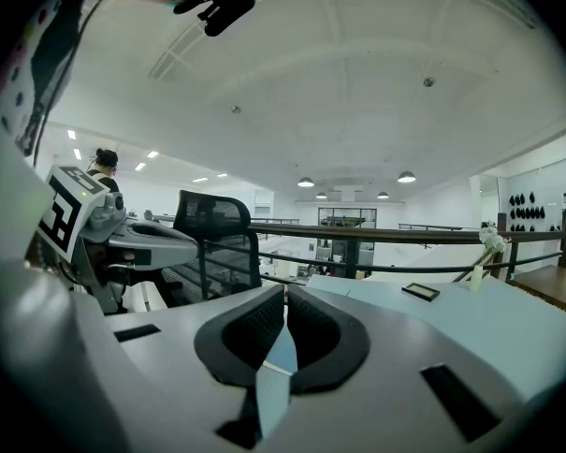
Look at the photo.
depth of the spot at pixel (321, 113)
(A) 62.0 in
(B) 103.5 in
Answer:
B
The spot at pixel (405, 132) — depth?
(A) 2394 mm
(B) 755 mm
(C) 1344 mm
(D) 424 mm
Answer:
A
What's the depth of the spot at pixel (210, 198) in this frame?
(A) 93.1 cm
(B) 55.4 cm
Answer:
B
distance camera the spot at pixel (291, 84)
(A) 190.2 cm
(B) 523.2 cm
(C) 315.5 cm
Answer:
A
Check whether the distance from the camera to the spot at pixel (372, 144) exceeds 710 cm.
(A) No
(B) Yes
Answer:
A
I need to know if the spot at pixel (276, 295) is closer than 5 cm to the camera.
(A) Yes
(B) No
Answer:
B
